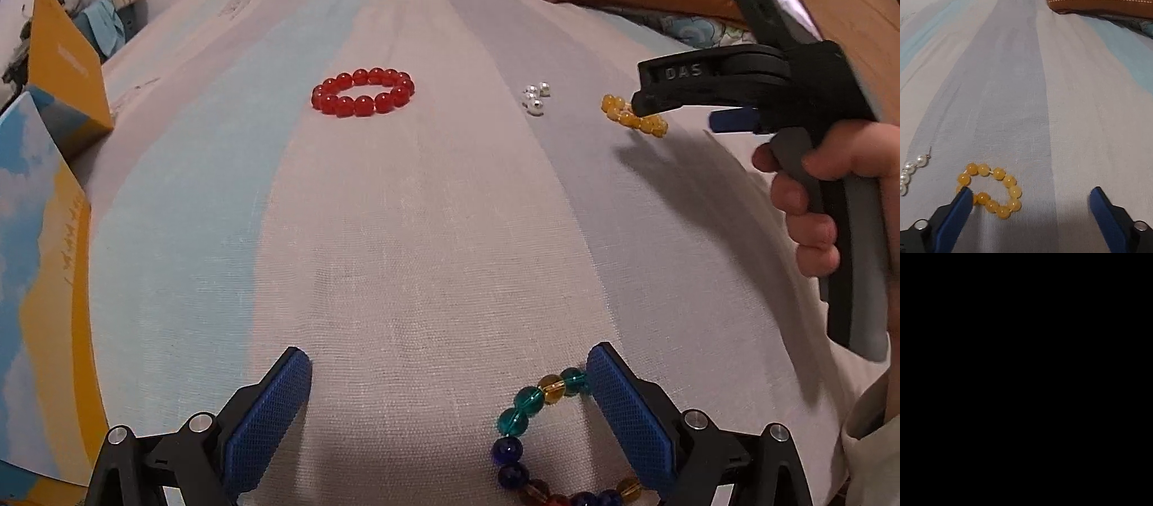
Tell me the distance from the viewpoint to the spot at pixel (1025, 159). No need to be exact.

roughly 149 mm

nearer the camera? the spot at pixel (1145, 115) or the spot at pixel (1119, 174)

the spot at pixel (1119, 174)

From the camera, how far is the spot at pixel (1036, 122)? No need to be exact.

roughly 175 mm

Of the spot at pixel (1040, 204) and the spot at pixel (1051, 60), which sits deeper in the scene?

the spot at pixel (1051, 60)

